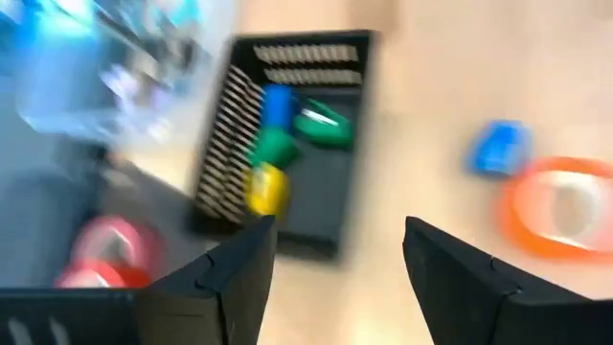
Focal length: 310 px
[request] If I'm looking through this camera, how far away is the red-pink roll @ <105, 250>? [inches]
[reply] ~9.8 in.
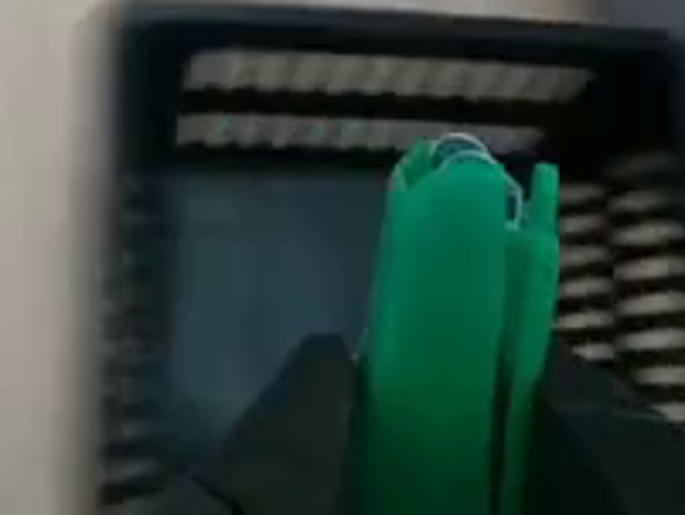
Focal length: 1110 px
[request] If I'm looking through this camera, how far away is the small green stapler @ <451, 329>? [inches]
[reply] ~3.6 in.
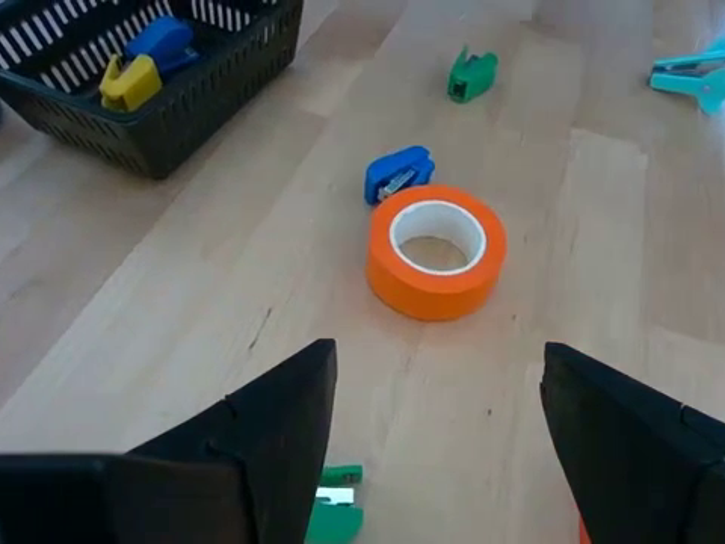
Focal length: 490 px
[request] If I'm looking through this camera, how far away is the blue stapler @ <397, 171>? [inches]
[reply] ~9.9 in.
